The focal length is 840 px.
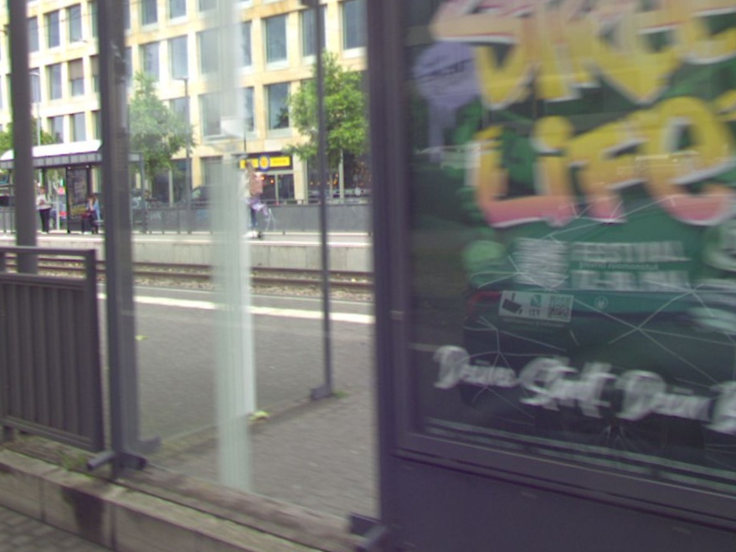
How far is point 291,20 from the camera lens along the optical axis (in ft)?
8.51

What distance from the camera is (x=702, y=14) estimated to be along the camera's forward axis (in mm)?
2069

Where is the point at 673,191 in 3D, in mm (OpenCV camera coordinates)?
(739, -204, 2117)

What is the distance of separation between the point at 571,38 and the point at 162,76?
2036 inches

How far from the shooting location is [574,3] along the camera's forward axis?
88.4 inches

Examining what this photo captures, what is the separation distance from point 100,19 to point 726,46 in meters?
2.34

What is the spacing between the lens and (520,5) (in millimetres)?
2326

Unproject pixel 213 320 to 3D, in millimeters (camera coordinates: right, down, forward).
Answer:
(-1398, 384, 7434)

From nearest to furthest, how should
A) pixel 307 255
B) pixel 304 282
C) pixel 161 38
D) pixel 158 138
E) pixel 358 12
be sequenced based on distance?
1. pixel 358 12
2. pixel 304 282
3. pixel 307 255
4. pixel 158 138
5. pixel 161 38

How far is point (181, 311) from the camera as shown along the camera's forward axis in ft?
25.7

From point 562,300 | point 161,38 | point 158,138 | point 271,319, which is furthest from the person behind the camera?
point 161,38

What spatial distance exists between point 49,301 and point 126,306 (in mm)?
1317

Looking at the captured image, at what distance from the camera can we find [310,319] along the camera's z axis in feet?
23.8

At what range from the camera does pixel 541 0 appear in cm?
228

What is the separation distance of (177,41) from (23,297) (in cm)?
4372

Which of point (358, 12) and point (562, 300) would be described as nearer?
point (358, 12)

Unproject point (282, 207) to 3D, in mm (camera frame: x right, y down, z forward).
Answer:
(-2353, -1824, 22590)

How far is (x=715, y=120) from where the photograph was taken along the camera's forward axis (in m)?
2.09

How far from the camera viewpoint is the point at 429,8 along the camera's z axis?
96.2 inches

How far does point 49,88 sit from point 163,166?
2216 cm

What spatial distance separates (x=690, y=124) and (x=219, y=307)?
250 inches

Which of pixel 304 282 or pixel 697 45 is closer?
pixel 697 45
